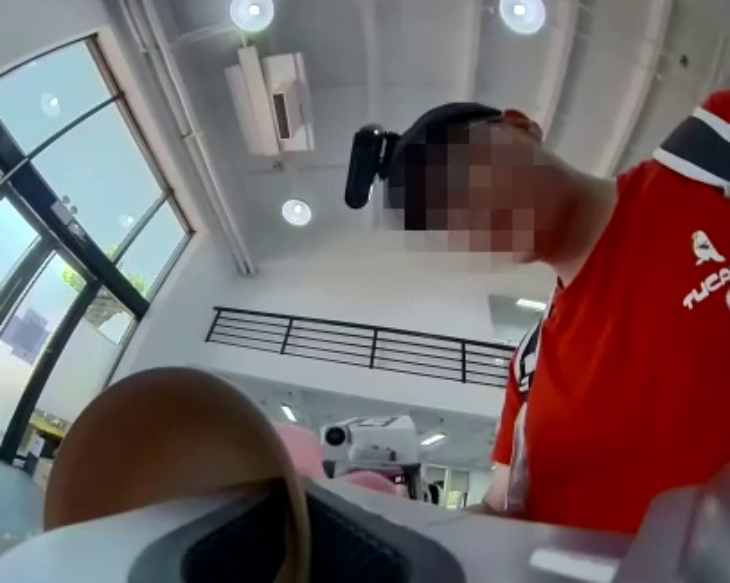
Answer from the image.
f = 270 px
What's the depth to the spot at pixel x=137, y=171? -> 9.8 ft.
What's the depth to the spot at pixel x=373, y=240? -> 20.1 ft.
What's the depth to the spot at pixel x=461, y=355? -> 15.4 ft.
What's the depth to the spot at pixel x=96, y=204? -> 7.6 ft.
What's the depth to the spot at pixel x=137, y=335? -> 9.6 ft.
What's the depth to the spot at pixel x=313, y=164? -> 16.3 ft.
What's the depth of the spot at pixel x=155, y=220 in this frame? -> 11.3 ft.
